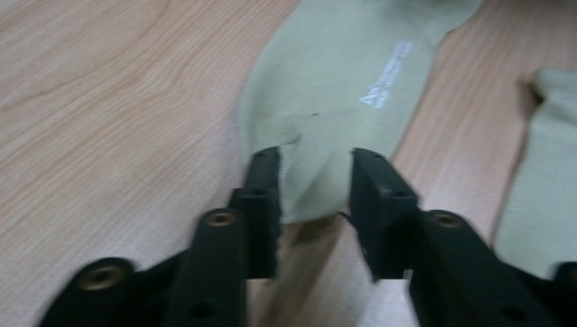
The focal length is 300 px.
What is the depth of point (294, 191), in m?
0.119
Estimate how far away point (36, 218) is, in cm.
11.1
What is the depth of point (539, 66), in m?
0.163
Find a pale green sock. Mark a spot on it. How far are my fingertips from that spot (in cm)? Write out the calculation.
Where the fingertips would meet: pixel (313, 183), depth ~ 11.4 cm
Pale green sock: pixel (339, 74), depth ~ 14.9 cm
Ahead = object depth - fingertip depth = 14.9 - 11.4 = 3.5 cm
Right of the fingertips ~ 1.6 cm
Down from the fingertips ~ -5.3 cm
Straight-line distance = sqrt(ahead**2 + right**2 + down**2) = sqrt(3.5**2 + 1.6**2 + (-5.3)**2) = 6.5 cm
